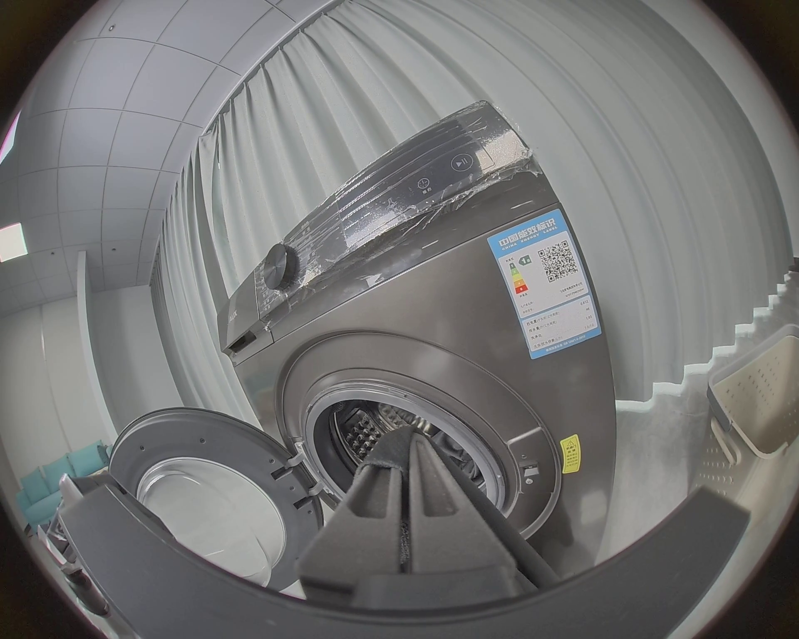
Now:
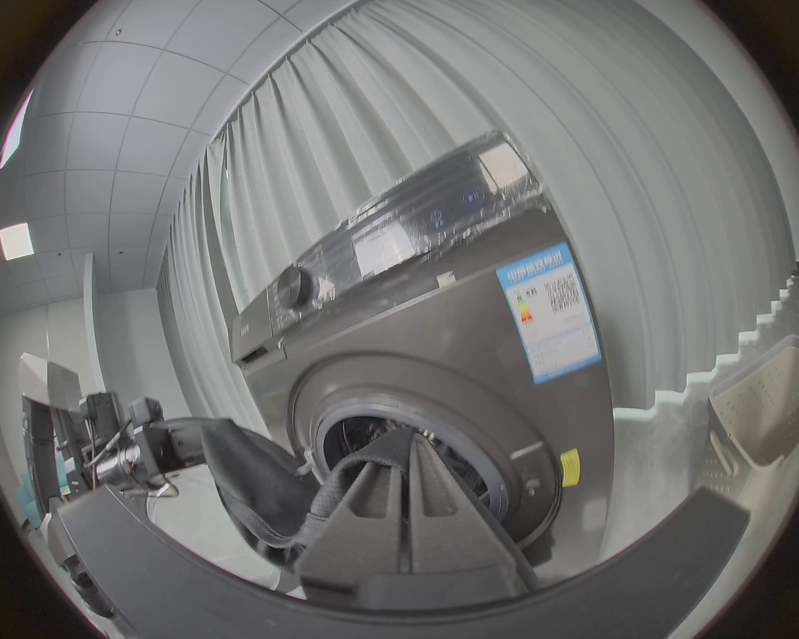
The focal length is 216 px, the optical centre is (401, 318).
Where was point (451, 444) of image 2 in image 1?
[445, 431]
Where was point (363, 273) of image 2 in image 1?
[349, 246]
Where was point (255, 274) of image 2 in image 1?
[246, 263]
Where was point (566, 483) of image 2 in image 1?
[566, 471]
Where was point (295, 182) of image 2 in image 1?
[287, 170]
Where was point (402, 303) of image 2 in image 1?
[388, 276]
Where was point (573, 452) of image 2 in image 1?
[573, 437]
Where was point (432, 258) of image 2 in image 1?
[419, 227]
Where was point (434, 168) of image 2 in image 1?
[421, 138]
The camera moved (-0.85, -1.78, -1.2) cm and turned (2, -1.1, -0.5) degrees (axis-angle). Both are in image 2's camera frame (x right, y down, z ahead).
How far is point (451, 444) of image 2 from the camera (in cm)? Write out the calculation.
In image 1: (445, 431)
Lens distortion: too large to triangulate
Estimated depth ≈ 22.8 cm
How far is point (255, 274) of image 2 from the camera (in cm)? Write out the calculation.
In image 1: (246, 263)
Lens distortion: too large to triangulate
Estimated depth ≈ 110.9 cm
